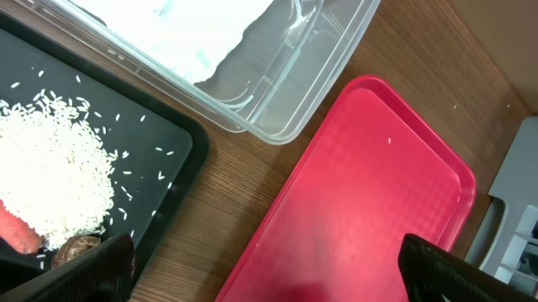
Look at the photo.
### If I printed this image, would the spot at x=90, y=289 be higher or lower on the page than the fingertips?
Lower.

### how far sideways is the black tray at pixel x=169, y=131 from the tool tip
9.5 centimetres to the left.

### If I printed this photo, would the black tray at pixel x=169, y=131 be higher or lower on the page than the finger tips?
Higher.

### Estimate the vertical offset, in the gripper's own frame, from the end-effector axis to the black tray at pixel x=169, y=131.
2.4 centimetres down.

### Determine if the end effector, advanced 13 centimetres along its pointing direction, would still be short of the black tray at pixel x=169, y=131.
Yes.

